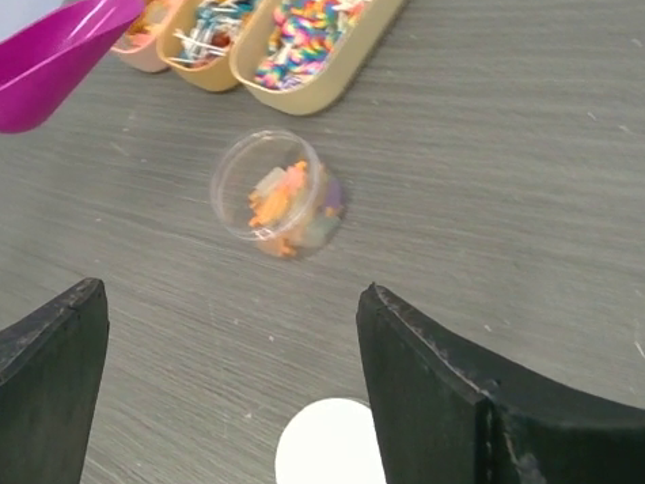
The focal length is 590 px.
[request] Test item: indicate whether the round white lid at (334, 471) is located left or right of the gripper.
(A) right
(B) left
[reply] A
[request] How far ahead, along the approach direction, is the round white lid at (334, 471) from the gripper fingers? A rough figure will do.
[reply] 0.03 metres.
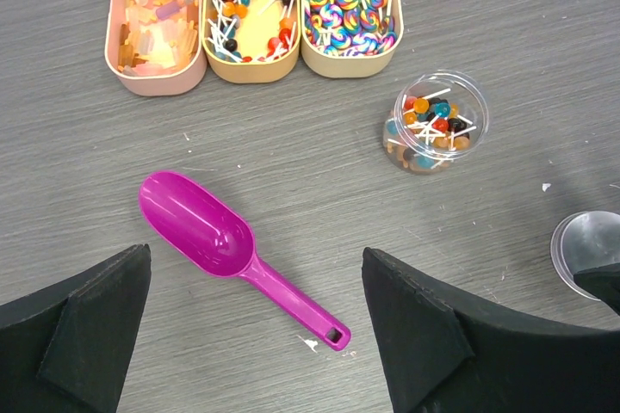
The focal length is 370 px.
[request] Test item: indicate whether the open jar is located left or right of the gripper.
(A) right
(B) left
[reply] A
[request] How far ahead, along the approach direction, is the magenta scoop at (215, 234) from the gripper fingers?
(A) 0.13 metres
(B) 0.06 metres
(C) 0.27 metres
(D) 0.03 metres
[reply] A
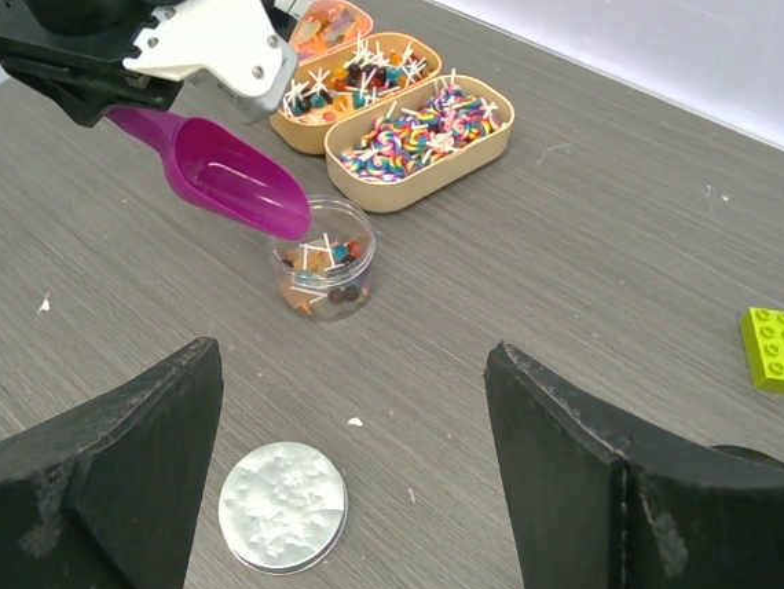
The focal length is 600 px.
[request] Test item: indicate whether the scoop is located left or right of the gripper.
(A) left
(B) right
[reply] A
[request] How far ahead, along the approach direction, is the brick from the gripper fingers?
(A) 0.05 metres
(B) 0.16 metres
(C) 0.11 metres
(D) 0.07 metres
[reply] B
